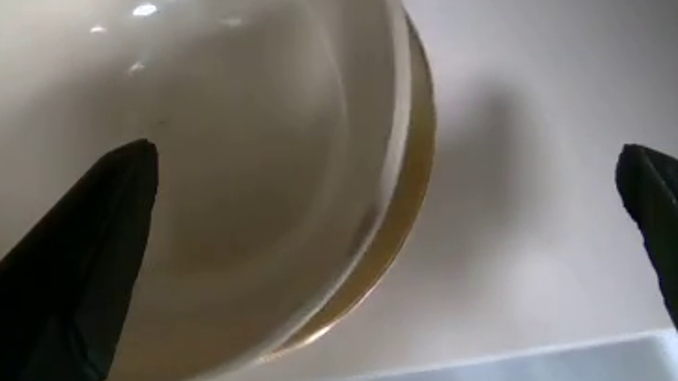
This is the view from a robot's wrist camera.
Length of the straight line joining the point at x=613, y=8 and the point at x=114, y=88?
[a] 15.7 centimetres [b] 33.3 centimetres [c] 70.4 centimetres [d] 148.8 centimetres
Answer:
a
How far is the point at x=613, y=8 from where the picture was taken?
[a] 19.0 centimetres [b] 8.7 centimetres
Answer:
a
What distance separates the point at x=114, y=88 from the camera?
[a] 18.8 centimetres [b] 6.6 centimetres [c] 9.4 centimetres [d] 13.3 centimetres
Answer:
a
